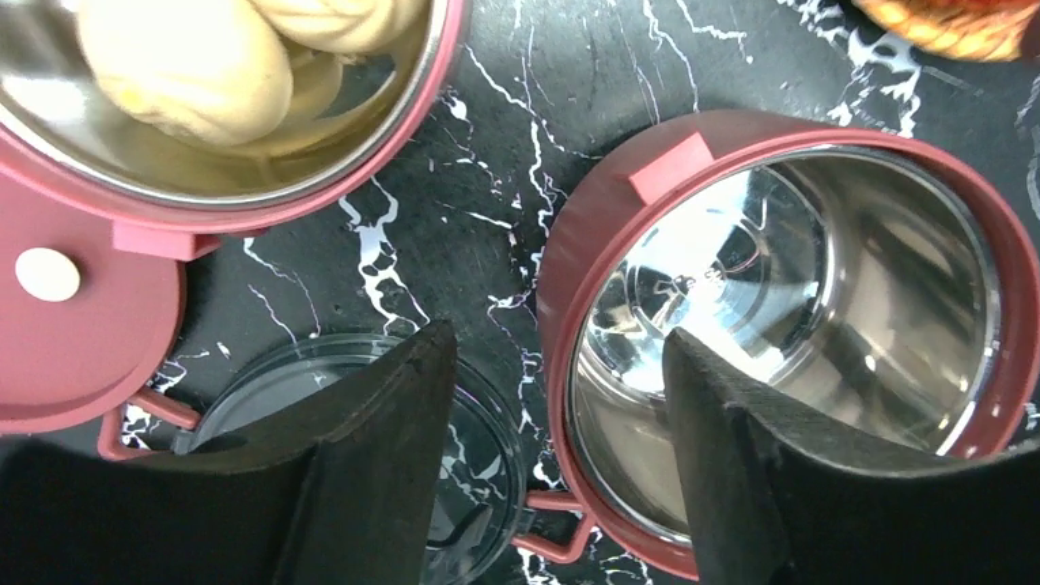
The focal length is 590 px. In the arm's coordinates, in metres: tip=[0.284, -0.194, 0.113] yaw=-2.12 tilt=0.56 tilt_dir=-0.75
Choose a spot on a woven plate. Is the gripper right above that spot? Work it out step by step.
Woven plate: at (955, 33)
Where the gripper would land: (555, 330)
Offset right in the image: about 0.153 m
Offset up in the image: about 0.076 m
Image right, in the arm's axes = (cos(yaw), sin(yaw)) = (cos(-2.12), sin(-2.12)) = (-0.522, -0.853)
Image up, in the arm's axes = (-sin(yaw), cos(yaw)) = (0.853, -0.522)
Move = offset right * image right + offset up * image up = 0.153 * (-0.522, -0.853) + 0.076 * (0.853, -0.522) = (-0.015, -0.170) m
New position = tip + move = (0.284, -0.194) + (-0.015, -0.170) = (0.269, -0.364) m
Length of the move = sqrt((-0.015)^2 + (-0.170)^2) = 0.171 m
Lined up (within 0.02 m)? 0.171 >= 0.02, so no
